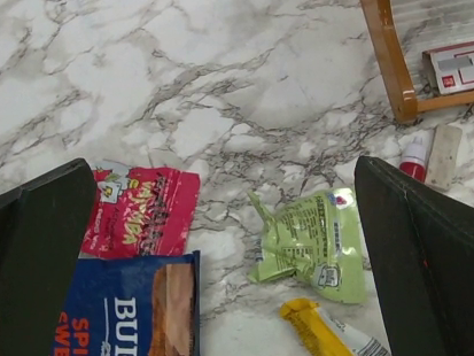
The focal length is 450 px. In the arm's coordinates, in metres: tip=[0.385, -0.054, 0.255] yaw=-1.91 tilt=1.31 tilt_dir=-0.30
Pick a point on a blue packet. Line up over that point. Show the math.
Blue packet: at (130, 317)
Where the gripper would land: (271, 251)
Gap right in the picture ≈ -0.107 m
Gap up in the picture ≈ -0.045 m
Picture right, in the arm's axes = (cos(yaw), sin(yaw)) = (cos(-1.91), sin(-1.91)) = (-0.333, -0.943)
Picture up, in the arm's axes = (-sin(yaw), cos(yaw)) = (0.943, -0.333)
Move = gap right × picture right + gap up × picture up = -0.107 × (-0.333, -0.943) + (-0.045) × (0.943, -0.333) = (-0.007, 0.116) m
New position = tip + move = (0.385, -0.054) + (-0.007, 0.116) = (0.378, 0.062) m
Length of the move = √((-0.007)² + 0.116²) = 0.116 m
Lined up before moving (within 0.02 m)? 0.116 ≥ 0.02, so no
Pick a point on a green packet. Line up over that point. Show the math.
Green packet: at (311, 244)
Where the gripper would land: (271, 251)
Gap right in the picture ≈ 0.030 m
Gap up in the picture ≈ 0.005 m
Picture right, in the arm's axes = (cos(yaw), sin(yaw)) = (cos(-1.91), sin(-1.91)) = (-0.333, -0.943)
Picture up, in the arm's axes = (-sin(yaw), cos(yaw)) = (0.943, -0.333)
Move = gap right × picture right + gap up × picture up = 0.030 × (-0.333, -0.943) + 0.005 × (0.943, -0.333) = (-0.005, -0.030) m
New position = tip + move = (0.385, -0.054) + (-0.005, -0.030) = (0.380, -0.084) m
Length of the move = √((-0.005)² + (-0.030)²) = 0.030 m
Lined up before moving (within 0.02 m)? 0.030 ≥ 0.02, so no
